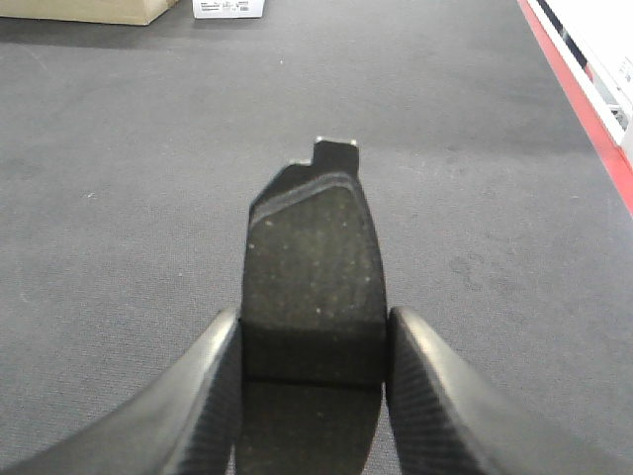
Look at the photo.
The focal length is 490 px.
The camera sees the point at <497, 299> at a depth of 17in.
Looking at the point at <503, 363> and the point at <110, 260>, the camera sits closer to the point at <503, 363>.
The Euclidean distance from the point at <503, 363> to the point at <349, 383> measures 12in.
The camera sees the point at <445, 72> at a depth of 31in.
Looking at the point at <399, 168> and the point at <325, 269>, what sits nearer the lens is the point at <325, 269>.
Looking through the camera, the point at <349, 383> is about 5in away.
